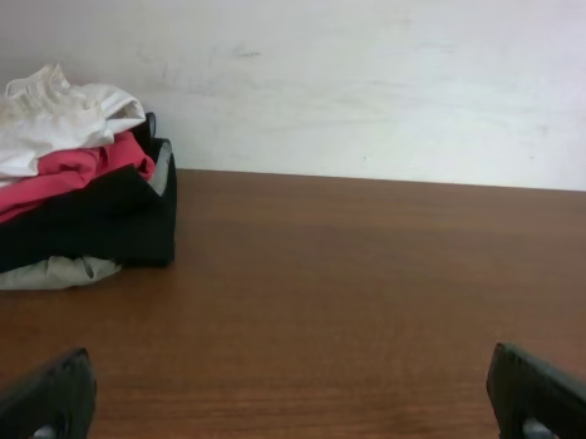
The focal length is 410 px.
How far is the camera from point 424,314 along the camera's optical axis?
1.224 feet

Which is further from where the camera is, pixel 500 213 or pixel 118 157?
pixel 500 213

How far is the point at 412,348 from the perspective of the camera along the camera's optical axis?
1.097ft

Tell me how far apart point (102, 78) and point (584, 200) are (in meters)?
0.73

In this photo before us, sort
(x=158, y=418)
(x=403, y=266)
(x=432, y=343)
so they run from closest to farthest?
(x=158, y=418)
(x=432, y=343)
(x=403, y=266)

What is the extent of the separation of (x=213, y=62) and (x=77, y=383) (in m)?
0.52

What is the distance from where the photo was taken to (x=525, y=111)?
592mm

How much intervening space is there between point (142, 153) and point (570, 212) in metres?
0.59

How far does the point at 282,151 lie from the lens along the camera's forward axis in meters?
0.61

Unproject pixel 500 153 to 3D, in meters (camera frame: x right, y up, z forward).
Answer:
(0.319, 0.101, 0.622)

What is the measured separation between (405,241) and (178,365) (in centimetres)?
29.6

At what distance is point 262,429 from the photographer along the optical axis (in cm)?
26.2

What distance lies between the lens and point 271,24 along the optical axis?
52.6 centimetres

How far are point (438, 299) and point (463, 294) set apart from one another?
31mm

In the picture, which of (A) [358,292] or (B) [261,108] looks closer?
(A) [358,292]

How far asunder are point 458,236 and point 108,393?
0.41 m

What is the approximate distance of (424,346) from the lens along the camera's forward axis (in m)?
0.34

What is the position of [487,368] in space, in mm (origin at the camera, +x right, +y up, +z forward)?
(156, -119, 322)

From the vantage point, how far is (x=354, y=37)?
53.6 centimetres

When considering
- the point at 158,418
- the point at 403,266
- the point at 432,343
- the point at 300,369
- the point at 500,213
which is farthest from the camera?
the point at 500,213

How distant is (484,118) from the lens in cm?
59.5

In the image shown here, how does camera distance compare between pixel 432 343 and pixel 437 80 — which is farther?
pixel 437 80

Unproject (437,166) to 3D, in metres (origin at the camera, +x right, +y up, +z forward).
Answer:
(0.224, 0.082, 0.630)
